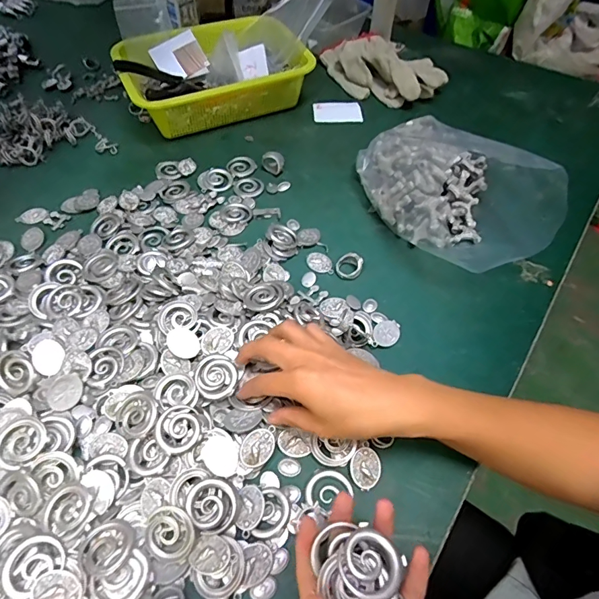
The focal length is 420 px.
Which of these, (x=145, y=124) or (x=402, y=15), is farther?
(x=402, y=15)

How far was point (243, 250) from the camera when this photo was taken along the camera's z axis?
0.488 meters

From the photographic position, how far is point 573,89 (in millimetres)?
696

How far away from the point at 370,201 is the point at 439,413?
0.301 metres

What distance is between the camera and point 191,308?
0.416 meters

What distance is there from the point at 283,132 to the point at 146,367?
420 millimetres

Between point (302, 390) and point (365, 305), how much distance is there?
0.534 ft

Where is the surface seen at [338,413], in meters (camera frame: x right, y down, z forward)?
(0.028, 0.083, 0.308)

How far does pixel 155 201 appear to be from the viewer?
0.541 metres

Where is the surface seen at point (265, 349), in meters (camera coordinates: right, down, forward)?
(-0.028, 0.041, 0.348)

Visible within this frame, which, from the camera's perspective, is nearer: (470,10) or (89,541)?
(89,541)

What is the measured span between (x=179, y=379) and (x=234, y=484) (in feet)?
0.327

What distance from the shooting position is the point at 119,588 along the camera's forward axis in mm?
295

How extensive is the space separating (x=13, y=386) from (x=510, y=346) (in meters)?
0.468

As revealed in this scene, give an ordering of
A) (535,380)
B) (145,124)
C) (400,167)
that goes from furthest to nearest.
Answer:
(535,380), (145,124), (400,167)

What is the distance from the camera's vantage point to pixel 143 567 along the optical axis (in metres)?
0.306

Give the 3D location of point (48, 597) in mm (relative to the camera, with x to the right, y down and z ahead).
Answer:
(-169, 200, 285)

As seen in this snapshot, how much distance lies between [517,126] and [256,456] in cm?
65.9

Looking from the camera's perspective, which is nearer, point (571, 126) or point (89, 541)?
point (89, 541)

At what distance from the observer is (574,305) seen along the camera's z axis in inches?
52.45

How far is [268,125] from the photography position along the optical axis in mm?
660

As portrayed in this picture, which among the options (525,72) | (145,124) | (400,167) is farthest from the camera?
(525,72)

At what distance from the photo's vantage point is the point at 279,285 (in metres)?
0.445
